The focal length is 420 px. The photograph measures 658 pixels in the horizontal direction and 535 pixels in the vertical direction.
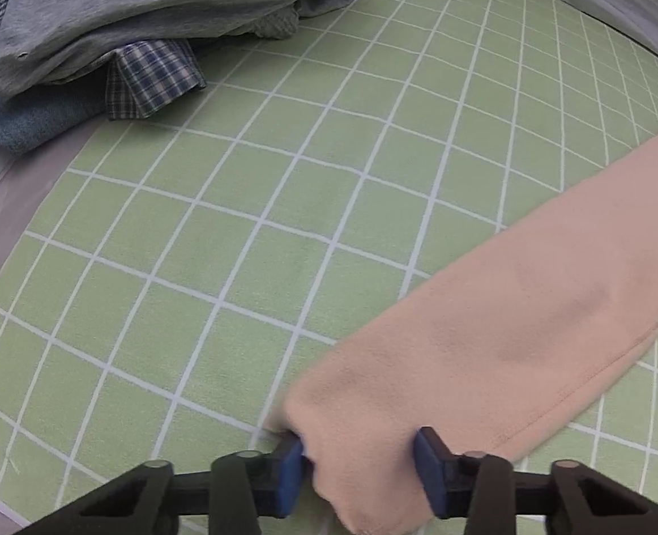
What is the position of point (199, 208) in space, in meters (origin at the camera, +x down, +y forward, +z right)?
(-0.033, 0.214, -0.068)

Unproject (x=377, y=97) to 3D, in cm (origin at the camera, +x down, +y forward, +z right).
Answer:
(-11.4, 26.3, 3.0)

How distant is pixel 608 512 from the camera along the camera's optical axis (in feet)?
0.211

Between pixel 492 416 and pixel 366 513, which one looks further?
pixel 492 416

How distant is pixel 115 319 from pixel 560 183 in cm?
26.9

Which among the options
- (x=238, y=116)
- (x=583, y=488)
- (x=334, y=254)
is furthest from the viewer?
(x=238, y=116)

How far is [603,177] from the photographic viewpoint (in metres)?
0.246

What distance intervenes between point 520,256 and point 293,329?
119 millimetres

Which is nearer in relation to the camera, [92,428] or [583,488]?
[583,488]

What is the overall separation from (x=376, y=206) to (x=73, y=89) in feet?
0.715

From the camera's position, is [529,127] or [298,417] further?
[529,127]

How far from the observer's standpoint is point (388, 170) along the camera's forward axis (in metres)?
0.232

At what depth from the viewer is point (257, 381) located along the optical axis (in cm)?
17.3

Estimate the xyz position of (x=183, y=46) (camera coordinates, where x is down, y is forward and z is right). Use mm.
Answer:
(-140, 227, -91)

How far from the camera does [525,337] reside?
0.178 meters

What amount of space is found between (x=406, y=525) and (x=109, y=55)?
28.0cm

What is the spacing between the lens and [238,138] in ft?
0.786

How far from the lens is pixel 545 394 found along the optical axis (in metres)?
0.169

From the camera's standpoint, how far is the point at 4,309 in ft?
0.601

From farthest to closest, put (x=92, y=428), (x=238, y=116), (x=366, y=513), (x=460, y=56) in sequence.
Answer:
(x=460, y=56) > (x=238, y=116) > (x=92, y=428) > (x=366, y=513)

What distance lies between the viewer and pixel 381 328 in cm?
17.4

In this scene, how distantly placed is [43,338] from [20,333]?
0.70 inches

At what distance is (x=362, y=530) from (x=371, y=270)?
0.383 feet
